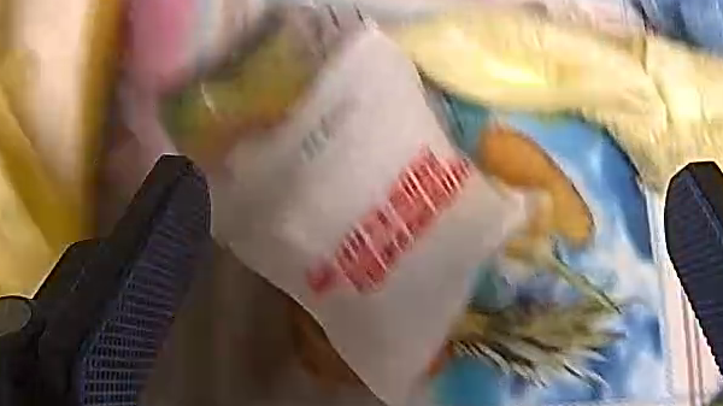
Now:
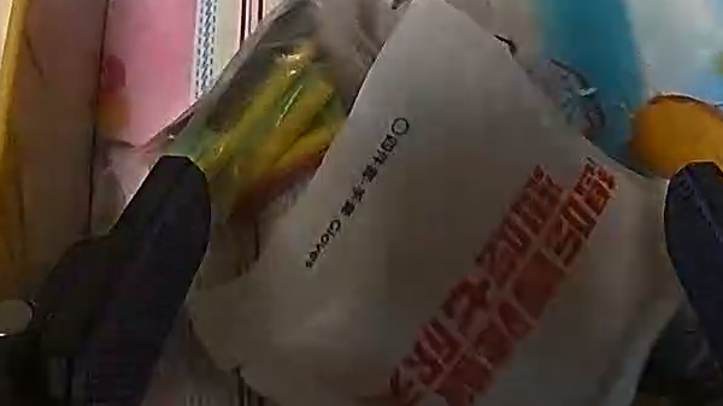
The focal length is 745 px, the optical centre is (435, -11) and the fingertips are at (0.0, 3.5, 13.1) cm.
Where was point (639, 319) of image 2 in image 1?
[475, 258]
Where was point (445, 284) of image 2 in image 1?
[364, 208]
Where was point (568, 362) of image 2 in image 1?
[430, 275]
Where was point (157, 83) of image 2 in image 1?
[159, 41]
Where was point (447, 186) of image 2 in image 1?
[369, 149]
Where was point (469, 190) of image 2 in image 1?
[384, 154]
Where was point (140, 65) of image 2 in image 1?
[146, 24]
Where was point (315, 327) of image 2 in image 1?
[279, 221]
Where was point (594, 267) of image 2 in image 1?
[451, 219]
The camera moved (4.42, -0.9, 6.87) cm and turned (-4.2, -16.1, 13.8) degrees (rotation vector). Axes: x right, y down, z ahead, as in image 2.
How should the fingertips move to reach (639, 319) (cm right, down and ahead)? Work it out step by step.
Same point in image 1: (475, 258)
Lens distortion: too large to triangulate
Depth ≈ 11.5 cm
Right of the camera ≈ 3.5 cm
Down from the camera ≈ 5.6 cm
Offset = (right, down, depth) - fingertips = (3.5, 5.6, 11.5) - (0.0, 3.5, 13.1) = (3.5, 2.1, -1.6) cm
Would the fingertips close on that exact spot? maybe
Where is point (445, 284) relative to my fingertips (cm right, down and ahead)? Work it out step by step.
Same point in image 1: (364, 208)
Lens distortion: large, but it mostly cancels out here
With the camera's turn undone = (364, 208) rotated by (4.2, 16.1, -13.8) degrees = (621, 139)
Parallax in x = 621 - 445 = 176 px
Pixels from centre = 621 - 435 = 186 px
Depth = (focal length × move right - pixels from centre × move ahead) / parallax = (745 × 4.42 - 186 × 6.87) / 176 = (3292.9 - 1277.82) / 176 = 2015.08 / 176 = 11.4 cm
Right of the camera ≈ 0.2 cm
Down from the camera ≈ 4.8 cm
Offset = (right, down, depth) - fingertips = (0.2, 4.8, 11.4) - (0.0, 3.5, 13.1) = (0.2, 1.3, -1.7) cm
Would the fingertips close on that exact spot? yes
